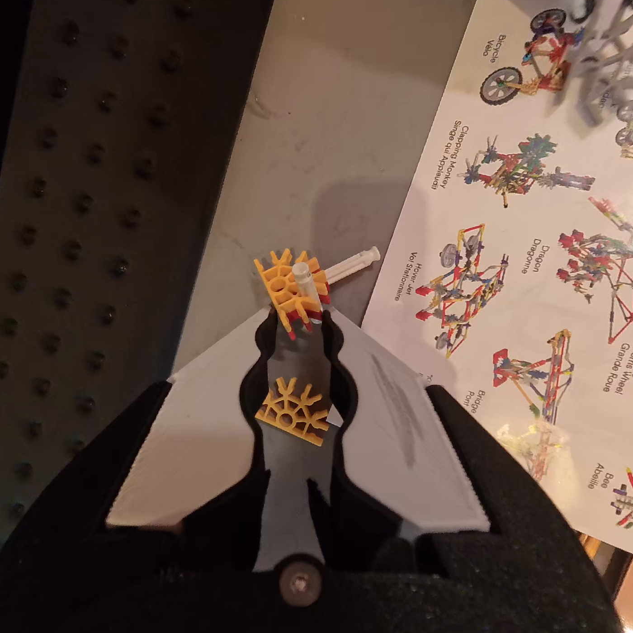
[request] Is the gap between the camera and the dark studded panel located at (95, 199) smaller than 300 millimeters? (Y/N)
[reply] Y.
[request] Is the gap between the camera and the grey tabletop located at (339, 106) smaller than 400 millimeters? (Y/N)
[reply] Y.
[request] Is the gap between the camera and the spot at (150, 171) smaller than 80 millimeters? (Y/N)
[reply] N.
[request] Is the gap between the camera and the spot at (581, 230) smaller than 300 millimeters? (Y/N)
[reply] Y.
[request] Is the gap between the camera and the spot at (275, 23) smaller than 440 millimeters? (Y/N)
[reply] Y.
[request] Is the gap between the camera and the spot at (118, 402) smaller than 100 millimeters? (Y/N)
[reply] N.
